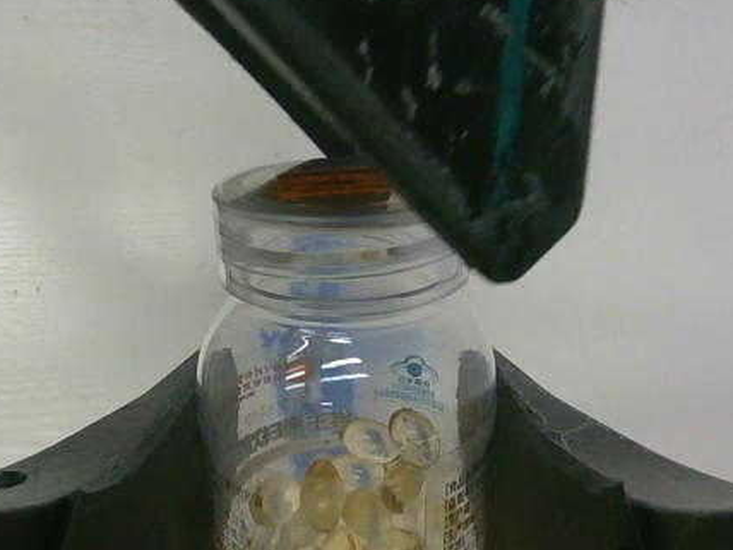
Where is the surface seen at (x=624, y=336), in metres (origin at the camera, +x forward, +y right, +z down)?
(0.415, 0.159, 0.038)

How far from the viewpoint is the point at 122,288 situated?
33.8cm

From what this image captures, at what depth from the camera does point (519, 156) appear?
0.063 m

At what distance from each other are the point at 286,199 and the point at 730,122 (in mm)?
485

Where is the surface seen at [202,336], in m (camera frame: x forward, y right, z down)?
(0.344, -0.084, 0.032)

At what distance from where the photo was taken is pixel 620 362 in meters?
0.410

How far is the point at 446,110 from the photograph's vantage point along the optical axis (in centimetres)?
6.0

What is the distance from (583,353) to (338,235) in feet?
1.141

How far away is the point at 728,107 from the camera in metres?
0.483

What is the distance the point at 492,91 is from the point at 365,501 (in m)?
0.063

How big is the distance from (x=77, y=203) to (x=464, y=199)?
0.321 metres

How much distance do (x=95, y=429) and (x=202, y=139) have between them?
29.5cm

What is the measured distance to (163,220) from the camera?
351 mm

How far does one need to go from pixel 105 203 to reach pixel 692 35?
0.424 m

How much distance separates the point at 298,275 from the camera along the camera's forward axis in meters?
0.089

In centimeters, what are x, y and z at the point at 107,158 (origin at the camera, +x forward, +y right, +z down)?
(35.0, -13.7, -6.1)

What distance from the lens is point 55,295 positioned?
32.8 cm

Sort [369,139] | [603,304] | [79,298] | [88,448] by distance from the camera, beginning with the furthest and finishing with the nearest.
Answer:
1. [603,304]
2. [79,298]
3. [88,448]
4. [369,139]

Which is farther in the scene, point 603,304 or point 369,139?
point 603,304

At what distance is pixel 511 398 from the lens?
4.29 inches

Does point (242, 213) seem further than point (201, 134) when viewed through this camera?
No

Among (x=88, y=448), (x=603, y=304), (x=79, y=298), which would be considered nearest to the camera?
(x=88, y=448)

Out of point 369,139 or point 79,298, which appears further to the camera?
point 79,298
